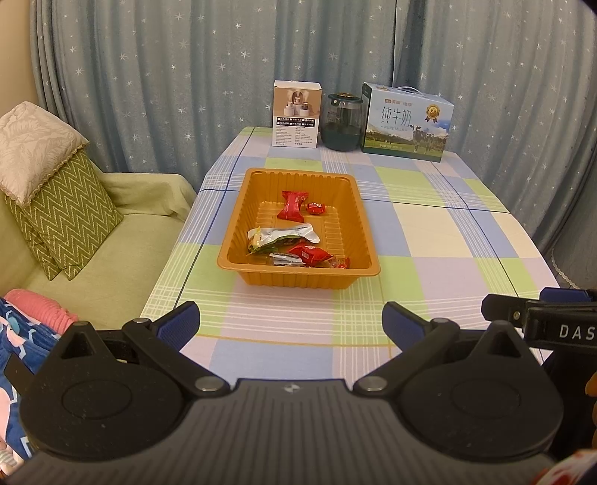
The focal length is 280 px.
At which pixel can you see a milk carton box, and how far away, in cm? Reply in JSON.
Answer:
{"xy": [407, 123], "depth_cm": 73.7}

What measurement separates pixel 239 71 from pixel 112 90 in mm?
553

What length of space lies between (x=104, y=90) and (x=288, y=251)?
1119mm

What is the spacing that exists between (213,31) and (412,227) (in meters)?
0.90

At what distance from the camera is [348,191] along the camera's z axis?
53.1 centimetres

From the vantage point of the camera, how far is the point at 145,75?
87.8 centimetres

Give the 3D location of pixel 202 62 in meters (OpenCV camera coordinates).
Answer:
(-0.324, -0.630, 0.829)

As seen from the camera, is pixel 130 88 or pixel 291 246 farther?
pixel 130 88

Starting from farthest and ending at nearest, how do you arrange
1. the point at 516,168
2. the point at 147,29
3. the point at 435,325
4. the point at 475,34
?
the point at 516,168 → the point at 147,29 → the point at 475,34 → the point at 435,325

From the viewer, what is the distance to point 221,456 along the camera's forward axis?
3.8 centimetres

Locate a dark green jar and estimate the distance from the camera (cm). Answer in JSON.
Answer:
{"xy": [342, 121], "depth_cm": 74.7}

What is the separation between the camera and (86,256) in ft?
2.72

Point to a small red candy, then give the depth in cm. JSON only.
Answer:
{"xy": [316, 208], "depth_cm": 54.0}

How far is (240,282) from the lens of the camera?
1.348ft

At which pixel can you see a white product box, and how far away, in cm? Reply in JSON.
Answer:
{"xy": [297, 114], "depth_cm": 74.1}

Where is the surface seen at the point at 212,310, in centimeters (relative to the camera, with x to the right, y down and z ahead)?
(-11.1, 10.4, 36.9)

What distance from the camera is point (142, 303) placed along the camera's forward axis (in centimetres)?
74.0

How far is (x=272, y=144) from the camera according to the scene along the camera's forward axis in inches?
31.86

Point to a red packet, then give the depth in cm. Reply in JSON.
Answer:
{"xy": [293, 204], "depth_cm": 52.2}

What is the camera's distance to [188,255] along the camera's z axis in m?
0.45

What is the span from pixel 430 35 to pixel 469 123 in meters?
0.40

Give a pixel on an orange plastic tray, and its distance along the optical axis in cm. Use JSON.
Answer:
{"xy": [239, 231], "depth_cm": 42.2}

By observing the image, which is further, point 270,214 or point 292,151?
point 292,151
